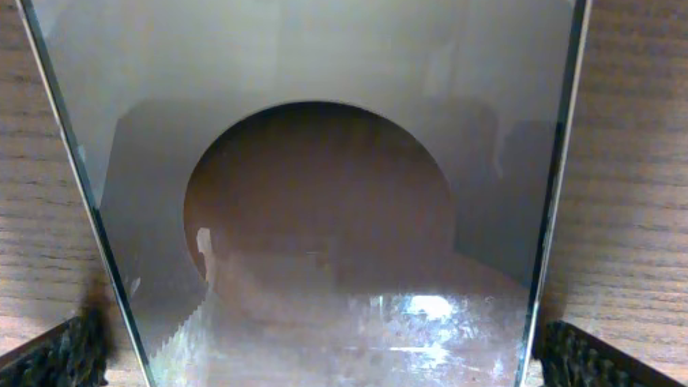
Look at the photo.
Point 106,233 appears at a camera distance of 8.2 cm.
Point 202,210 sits 7.9 cm from the camera.
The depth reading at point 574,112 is 7.6 cm.
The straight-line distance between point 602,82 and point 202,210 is 7.2 cm.
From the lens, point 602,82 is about 7.4 cm away.
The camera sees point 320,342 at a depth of 9.3 cm.
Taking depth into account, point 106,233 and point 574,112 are 8.7 cm apart.
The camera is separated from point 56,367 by 7.8 cm.
